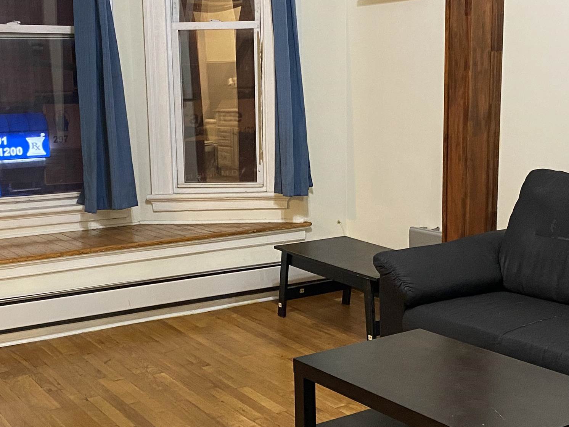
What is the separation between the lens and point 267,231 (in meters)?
5.00

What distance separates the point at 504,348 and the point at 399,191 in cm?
211

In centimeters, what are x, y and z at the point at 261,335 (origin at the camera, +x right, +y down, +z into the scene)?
(-12, 63, 433)

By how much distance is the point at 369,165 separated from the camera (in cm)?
517

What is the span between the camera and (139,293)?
15.0 ft

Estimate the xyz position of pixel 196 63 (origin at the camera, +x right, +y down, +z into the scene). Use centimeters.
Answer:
(-52, -89, 507)

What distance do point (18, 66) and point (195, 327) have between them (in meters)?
1.78

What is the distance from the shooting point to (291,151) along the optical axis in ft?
16.3

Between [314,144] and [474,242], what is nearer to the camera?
[474,242]

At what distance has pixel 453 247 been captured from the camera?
11.7 ft

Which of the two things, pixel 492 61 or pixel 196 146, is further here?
pixel 196 146

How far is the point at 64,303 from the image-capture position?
4.36 m

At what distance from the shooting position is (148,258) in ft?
15.2

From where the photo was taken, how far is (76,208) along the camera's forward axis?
4.89 metres

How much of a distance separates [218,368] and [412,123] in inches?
73.8

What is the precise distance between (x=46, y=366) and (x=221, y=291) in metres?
1.19

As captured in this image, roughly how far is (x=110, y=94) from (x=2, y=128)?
2.15 feet

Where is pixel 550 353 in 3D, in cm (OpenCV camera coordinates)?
(88, 46, 278)

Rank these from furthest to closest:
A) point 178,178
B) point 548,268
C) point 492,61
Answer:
point 178,178, point 492,61, point 548,268

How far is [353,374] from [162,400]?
1.28 meters

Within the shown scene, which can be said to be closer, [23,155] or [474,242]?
[474,242]

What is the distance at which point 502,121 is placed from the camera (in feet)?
13.9

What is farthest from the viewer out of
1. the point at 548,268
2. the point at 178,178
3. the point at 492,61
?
the point at 178,178
